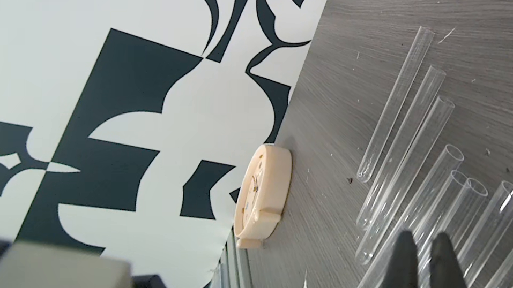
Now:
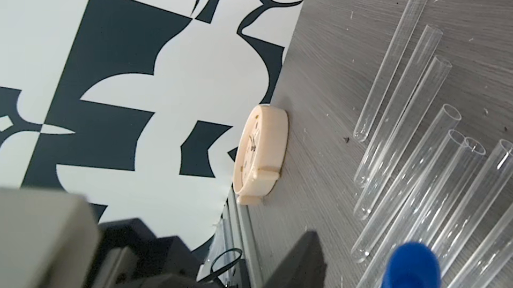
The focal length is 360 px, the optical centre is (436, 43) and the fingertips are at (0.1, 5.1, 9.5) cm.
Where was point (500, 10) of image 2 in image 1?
[501, 52]
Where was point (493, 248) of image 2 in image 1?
out of view
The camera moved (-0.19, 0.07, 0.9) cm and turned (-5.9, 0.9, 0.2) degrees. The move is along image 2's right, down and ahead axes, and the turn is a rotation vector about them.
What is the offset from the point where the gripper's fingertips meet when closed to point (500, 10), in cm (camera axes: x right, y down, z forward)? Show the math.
Same point in image 1: (501, 52)
Lens distortion: small
Corrected for the turn = (501, 52) rotated by (5.9, -0.9, -0.2) degrees = (495, 15)
Shift in x = 495 − 500 = -5 px, too small to triangulate
Depth ≈ 25.5 cm
Right of the camera ≈ 4.6 cm
Down from the camera ≈ -2.2 cm
From the fingertips = (right, down, depth) − fingertips = (4.6, -2.2, 25.5) − (0.1, 5.1, 9.5) = (4.5, -7.3, 16.0) cm
Would closing now pinch that exact spot? no
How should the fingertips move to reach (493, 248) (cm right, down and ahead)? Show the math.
Same point in image 1: out of view, so can't triangulate
Depth ≈ 20.7 cm
Right of the camera ≈ 3.3 cm
Down from the camera ≈ 11.0 cm
From the fingertips = (right, down, depth) − fingertips = (3.3, 11.0, 20.7) − (0.1, 5.1, 9.5) = (3.2, 5.9, 11.2) cm
Would closing now pinch that exact spot? no
